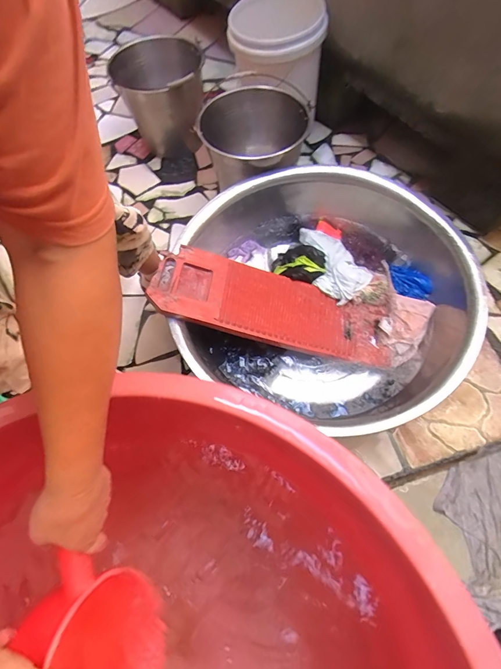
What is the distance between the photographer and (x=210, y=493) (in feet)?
1.439

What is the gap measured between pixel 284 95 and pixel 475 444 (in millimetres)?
1090

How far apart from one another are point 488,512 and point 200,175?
129.8 cm

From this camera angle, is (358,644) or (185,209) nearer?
(358,644)

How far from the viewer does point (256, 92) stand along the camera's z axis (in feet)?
3.506

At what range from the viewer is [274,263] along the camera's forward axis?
3.397 feet

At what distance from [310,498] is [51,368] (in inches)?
12.48

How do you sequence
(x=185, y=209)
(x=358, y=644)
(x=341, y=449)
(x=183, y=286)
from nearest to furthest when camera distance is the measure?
1. (x=341, y=449)
2. (x=358, y=644)
3. (x=183, y=286)
4. (x=185, y=209)

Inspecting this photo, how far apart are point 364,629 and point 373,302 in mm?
703

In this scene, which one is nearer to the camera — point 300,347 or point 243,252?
point 300,347

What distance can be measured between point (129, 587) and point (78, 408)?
0.317 metres

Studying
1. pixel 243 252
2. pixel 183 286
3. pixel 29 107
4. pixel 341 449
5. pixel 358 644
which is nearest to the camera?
pixel 29 107

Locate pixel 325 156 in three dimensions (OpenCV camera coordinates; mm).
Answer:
(286, -683, 1343)

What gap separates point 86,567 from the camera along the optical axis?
38.6 cm

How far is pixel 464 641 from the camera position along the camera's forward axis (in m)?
0.273

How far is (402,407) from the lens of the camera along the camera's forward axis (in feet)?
2.325

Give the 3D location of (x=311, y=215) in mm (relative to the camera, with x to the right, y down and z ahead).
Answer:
(192, -373, 1098)

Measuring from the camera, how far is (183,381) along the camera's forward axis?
369 mm

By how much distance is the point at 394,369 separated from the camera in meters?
0.876

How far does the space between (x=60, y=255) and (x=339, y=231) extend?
0.957 metres

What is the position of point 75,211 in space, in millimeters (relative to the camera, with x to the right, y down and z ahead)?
(-109, -77, 219)

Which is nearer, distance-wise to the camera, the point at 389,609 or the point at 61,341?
the point at 61,341

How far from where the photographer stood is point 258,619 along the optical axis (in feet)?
1.274
